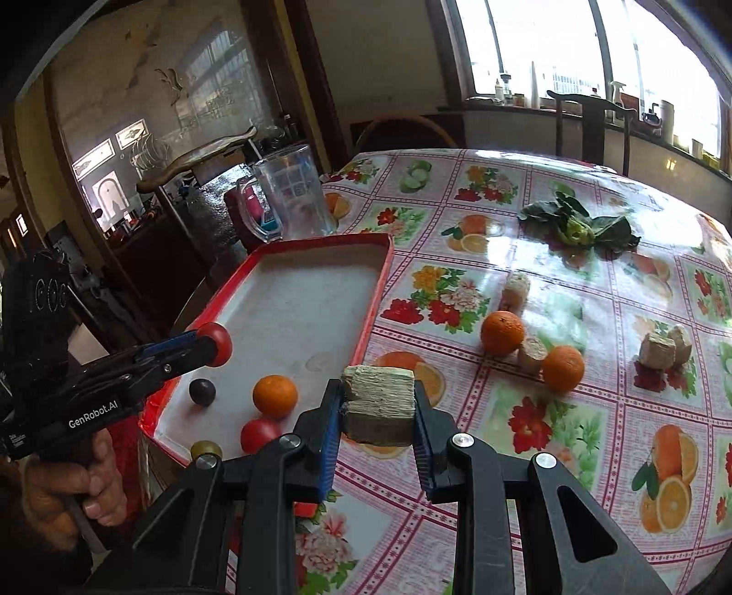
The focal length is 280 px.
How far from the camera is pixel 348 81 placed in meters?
1.33

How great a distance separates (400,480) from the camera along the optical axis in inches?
6.32

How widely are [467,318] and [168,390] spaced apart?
31.8cm

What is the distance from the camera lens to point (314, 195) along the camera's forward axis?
347mm

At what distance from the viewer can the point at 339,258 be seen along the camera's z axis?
35.3cm

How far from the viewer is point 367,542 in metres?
0.13

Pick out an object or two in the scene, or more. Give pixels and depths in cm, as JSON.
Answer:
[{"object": "dark round fruit", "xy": [202, 391], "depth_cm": 22.1}, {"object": "beige layered block", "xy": [379, 407], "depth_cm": 9.9}]

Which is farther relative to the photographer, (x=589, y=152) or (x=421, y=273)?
(x=589, y=152)

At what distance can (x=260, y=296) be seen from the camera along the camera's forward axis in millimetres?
340

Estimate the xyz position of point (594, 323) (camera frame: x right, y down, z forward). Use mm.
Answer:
(210, 8, 206)

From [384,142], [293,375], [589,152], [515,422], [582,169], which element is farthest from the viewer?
[384,142]

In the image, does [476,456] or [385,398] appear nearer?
[476,456]

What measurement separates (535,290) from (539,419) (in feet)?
0.46

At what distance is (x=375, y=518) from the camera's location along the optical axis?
14.4 centimetres

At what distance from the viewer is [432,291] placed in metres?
0.28

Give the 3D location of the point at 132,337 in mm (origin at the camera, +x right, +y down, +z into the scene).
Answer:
(-1085, 99, 915)

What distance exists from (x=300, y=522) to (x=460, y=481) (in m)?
0.14

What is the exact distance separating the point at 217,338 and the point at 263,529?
0.482 feet
